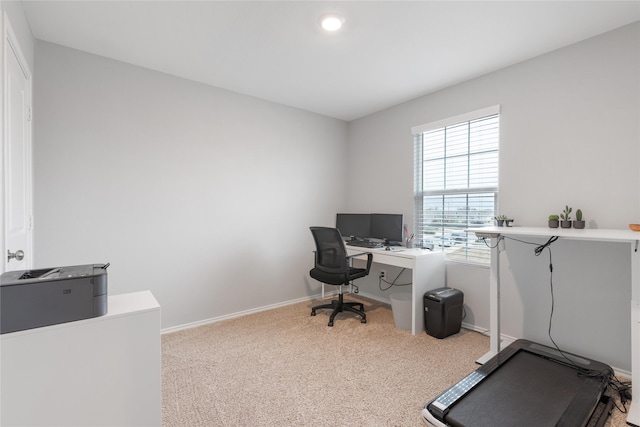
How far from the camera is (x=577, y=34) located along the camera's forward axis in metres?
2.30

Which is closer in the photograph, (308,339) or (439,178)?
(308,339)

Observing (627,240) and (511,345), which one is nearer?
(627,240)

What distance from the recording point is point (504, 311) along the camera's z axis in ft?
9.28

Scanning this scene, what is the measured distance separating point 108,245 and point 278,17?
7.96ft

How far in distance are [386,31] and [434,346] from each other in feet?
8.86

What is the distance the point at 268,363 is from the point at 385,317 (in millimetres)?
1570

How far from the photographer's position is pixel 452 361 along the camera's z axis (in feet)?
8.04

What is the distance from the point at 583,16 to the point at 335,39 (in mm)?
1751

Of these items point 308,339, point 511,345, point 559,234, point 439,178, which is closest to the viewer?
point 559,234

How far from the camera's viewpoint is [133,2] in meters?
1.99

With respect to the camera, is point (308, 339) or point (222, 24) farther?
point (308, 339)

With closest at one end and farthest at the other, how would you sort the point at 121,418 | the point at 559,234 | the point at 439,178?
the point at 121,418 → the point at 559,234 → the point at 439,178

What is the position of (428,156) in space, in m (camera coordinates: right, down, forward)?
(1.31, -0.69, 3.57)

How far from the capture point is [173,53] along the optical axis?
8.56 ft

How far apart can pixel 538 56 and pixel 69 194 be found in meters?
4.24

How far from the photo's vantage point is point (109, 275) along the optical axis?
2689 mm

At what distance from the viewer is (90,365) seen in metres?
1.20

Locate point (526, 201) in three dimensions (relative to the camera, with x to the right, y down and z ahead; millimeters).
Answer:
(1877, -109, 2699)

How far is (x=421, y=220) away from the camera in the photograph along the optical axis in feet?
12.0

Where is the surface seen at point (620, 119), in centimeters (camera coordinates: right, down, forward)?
(225, -70, 222)

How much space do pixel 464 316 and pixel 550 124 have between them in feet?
6.60

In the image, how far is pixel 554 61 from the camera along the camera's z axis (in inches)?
99.6
